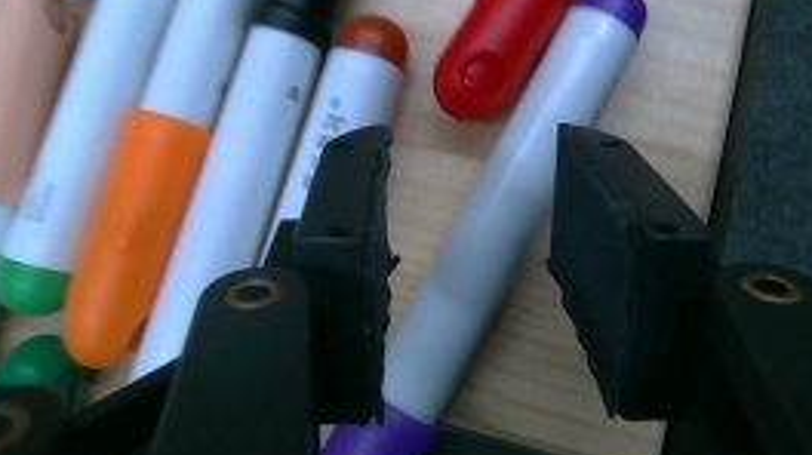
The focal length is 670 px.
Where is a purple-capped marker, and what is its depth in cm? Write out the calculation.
Position in the image: (376, 453)
Edges: (453, 229), (518, 265)
Apparent size = sqrt((518 - 453)**2 + (265 - 229)**2) = 74 px
Physical size ~ 1.4 cm
Depth = focal length * physical size / apparent size = 670 * 1.4 / 74 = 12.7 cm
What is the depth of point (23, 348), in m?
0.121
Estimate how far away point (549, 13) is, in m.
0.130
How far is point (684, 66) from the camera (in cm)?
13.7
